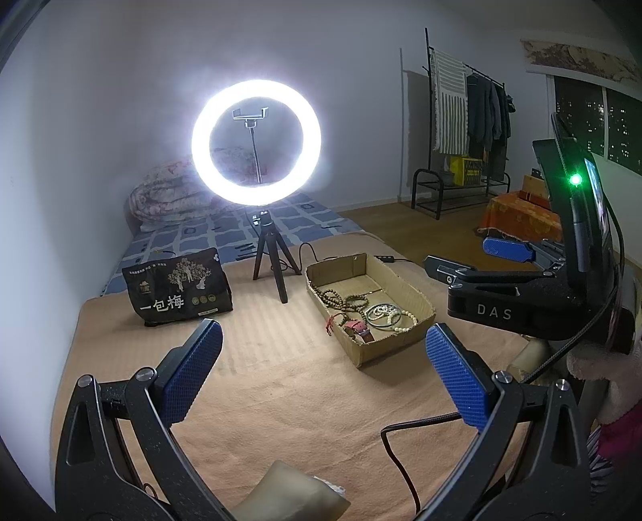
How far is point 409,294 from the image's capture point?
0.472 meters

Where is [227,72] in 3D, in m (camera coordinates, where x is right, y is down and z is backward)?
(-0.634, -1.210, -1.238)

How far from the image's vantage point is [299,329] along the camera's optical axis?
18.43 inches

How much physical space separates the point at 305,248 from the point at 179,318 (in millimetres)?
436

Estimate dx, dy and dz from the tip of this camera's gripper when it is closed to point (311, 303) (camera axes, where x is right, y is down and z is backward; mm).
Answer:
(-24, 76, -409)

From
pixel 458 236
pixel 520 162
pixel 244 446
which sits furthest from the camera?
pixel 520 162

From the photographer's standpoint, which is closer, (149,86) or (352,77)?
(149,86)

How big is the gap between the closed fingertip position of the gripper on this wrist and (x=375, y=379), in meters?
0.291

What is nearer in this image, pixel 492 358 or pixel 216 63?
pixel 492 358

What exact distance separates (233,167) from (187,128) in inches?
24.56

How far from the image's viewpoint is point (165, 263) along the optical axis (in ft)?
1.439

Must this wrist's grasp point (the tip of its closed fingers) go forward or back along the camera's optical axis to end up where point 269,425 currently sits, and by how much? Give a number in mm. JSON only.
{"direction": "forward", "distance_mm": 154}

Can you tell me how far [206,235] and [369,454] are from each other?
95.3cm

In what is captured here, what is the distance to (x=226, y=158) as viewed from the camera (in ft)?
3.590

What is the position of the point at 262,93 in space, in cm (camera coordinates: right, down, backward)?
(-11.4, -30.5, -39.0)

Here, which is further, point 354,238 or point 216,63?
point 216,63

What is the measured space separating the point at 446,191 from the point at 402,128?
31.65 inches

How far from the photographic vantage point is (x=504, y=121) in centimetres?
169.0

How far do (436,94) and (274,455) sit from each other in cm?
225.8

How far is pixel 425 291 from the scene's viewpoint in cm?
55.4

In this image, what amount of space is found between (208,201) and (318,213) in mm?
569

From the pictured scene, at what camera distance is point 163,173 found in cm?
97.7

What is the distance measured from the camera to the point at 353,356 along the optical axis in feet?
1.225

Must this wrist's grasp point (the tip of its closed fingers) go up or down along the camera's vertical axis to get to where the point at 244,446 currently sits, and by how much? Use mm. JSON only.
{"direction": "down", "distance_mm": 231}

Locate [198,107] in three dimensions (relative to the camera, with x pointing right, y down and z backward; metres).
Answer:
(-0.809, -0.955, -1.259)

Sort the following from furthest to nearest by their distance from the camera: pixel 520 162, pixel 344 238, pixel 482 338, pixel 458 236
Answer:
pixel 520 162 → pixel 458 236 → pixel 344 238 → pixel 482 338

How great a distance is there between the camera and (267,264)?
0.702 metres
